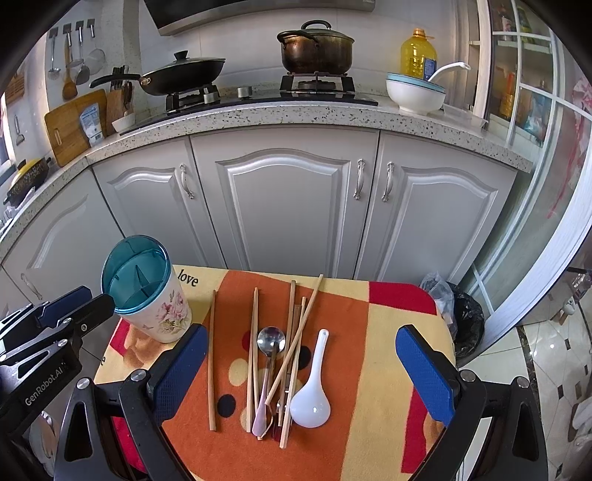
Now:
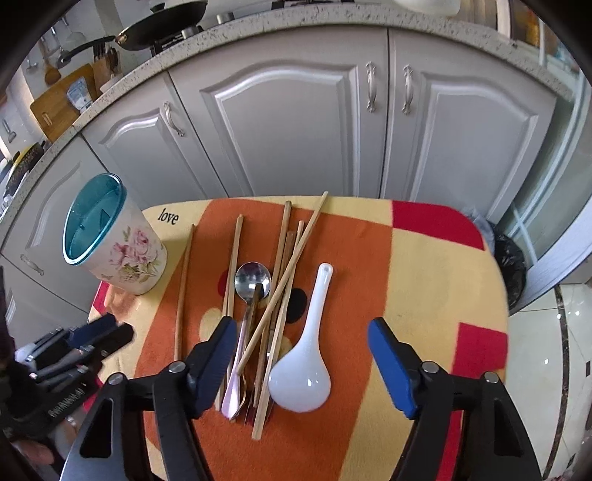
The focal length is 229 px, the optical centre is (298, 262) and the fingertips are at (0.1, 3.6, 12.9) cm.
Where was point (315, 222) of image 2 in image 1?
[314, 298]
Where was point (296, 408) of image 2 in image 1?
[308, 425]
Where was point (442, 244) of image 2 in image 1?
[405, 313]
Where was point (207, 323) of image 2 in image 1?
[235, 370]
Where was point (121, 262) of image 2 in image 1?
[164, 318]
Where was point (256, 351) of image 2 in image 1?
[278, 388]
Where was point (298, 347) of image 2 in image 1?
[307, 385]
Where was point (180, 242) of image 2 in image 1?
[203, 303]
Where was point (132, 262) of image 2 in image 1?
[171, 318]
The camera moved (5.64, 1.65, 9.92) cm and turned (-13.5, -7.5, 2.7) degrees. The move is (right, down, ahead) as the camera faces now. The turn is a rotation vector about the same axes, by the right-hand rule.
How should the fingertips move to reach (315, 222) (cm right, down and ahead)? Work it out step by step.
Same point in image 1: (314, 298)
Lens distortion: small
Without the rotation = (314, 298) rotated by (13.5, 7.5, -2.7) degrees = (345, 242)
Parallax in x = 345 - 315 = 30 px
Pixels from centre = 345 - 298 = 47 px
Depth = (focal length * move right - pixels from centre * move ahead) / parallax = (229 * 5.64 - 47 * 9.92) / 30 = (1291.56 - 466.24) / 30 = 825.32 / 30 = 27.5 cm
Right of the camera = (x - centre x) * depth / focal length = (315 - 298) * 27.5 / 229 = 2.0 cm
Down from the camera = (y - centre y) * depth / focal length = (222 - 262) * 27.5 / 229 = -4.8 cm
From the fingertips = (right, down, depth) - fingertips = (2.0, -4.8, 27.5) - (0.1, 3.6, 12.9) = (1.9, -8.4, 14.6) cm
Between the fingers? no
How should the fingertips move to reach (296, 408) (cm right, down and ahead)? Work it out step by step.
Same point in image 1: (308, 425)
Lens distortion: too large to triangulate
Estimated depth: about 16.8 cm
Right of the camera: about -0.2 cm
Down from the camera: about 12.5 cm
From the fingertips = (right, down, depth) - fingertips = (-0.2, 12.5, 16.8) - (0.1, 3.6, 12.9) = (-0.3, 8.9, 3.9) cm
Between the fingers? no
